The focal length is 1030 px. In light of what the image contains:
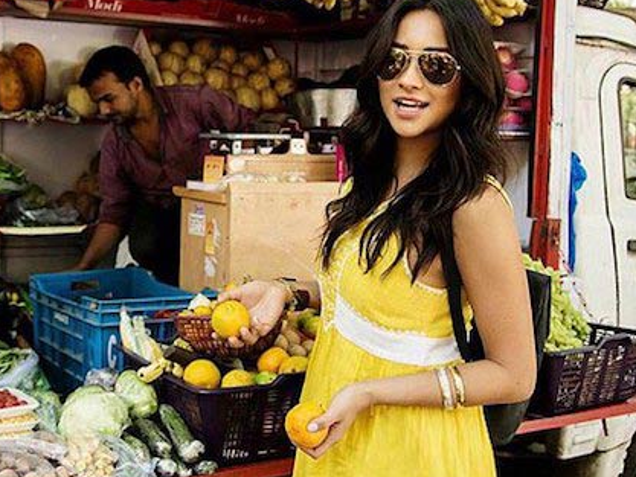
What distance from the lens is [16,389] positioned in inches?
133

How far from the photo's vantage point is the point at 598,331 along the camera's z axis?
4163mm

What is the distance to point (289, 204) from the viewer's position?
4060 mm

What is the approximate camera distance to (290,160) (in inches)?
175

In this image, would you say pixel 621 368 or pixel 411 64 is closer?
pixel 411 64

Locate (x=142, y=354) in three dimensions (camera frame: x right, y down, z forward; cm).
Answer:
(-55, 36, 325)

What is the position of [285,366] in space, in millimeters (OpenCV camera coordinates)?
(-98, 389, 3160)

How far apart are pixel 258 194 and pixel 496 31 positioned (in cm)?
173

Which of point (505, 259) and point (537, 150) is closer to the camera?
point (505, 259)

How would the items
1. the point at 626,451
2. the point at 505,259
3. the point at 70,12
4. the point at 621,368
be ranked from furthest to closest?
the point at 70,12 > the point at 626,451 > the point at 621,368 > the point at 505,259

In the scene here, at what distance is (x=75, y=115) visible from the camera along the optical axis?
5734mm

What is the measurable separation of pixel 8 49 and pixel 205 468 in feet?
12.0

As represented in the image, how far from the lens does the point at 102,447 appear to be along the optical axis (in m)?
2.92

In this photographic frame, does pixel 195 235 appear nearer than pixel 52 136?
Yes

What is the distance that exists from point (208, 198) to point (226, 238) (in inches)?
9.4

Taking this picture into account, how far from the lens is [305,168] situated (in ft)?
14.7

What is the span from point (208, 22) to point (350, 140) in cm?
373

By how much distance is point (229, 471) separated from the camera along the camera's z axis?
3.03m

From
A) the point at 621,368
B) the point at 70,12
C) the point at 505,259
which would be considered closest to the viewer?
the point at 505,259

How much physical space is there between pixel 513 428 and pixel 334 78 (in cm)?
409

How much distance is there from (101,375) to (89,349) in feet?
0.82

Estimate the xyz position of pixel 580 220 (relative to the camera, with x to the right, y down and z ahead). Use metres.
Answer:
(1.14, -0.08, 4.50)

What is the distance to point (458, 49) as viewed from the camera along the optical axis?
228 centimetres
